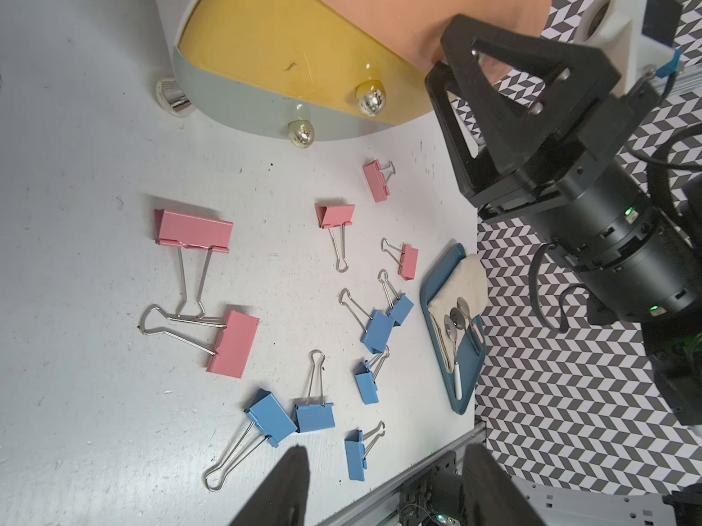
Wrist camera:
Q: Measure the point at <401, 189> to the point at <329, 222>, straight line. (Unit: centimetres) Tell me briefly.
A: The distance of the point at <401, 189> from the point at <329, 222> is about 21 centimetres.
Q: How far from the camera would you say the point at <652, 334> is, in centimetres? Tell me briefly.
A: The distance between the lens and the point at <652, 334> is 19 centimetres.
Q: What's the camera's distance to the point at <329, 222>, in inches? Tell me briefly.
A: The distance between the lens and the point at <329, 222> is 15 inches.
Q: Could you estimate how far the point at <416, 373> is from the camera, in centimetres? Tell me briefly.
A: The distance between the lens and the point at <416, 373> is 53 centimetres.
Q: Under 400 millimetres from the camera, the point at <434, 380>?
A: no
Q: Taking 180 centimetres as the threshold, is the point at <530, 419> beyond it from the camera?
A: no
